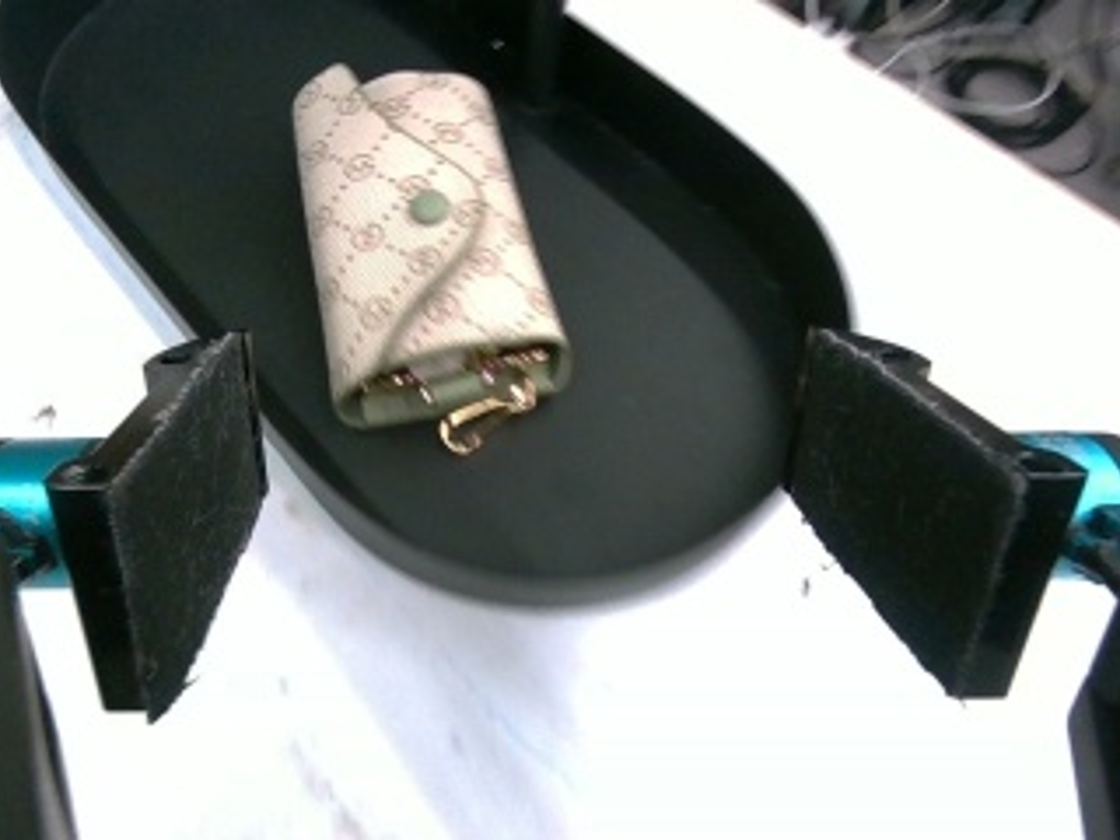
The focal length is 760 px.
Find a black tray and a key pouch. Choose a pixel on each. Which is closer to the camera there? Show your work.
Black tray: pixel (701, 264), depth ≈ 22.7 cm
Key pouch: pixel (432, 246), depth ≈ 19.1 cm
Depths: 19.1 < 22.7
Closer to the camera: key pouch
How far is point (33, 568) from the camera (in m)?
0.077
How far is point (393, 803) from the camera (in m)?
0.163
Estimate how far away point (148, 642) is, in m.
0.078
